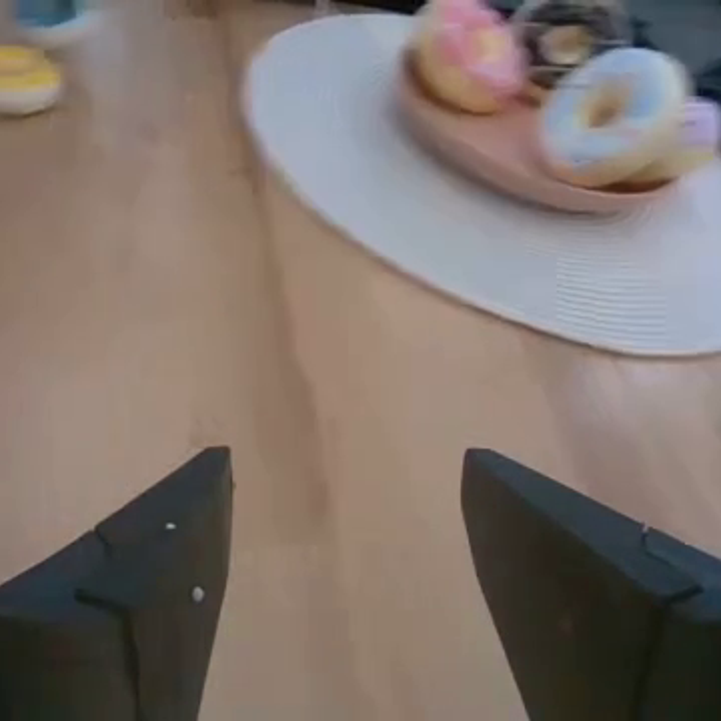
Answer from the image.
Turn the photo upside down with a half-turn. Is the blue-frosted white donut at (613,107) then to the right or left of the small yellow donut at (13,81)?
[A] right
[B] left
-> B
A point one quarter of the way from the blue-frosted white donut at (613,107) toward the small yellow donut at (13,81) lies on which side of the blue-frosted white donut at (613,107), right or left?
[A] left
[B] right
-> A
